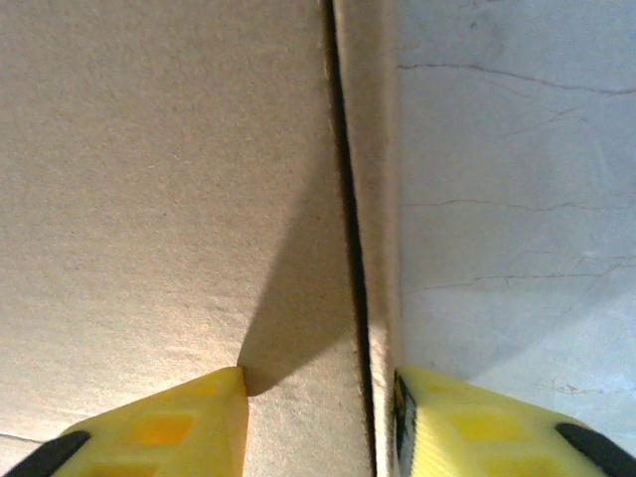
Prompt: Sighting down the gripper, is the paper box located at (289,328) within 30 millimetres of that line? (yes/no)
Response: Yes.

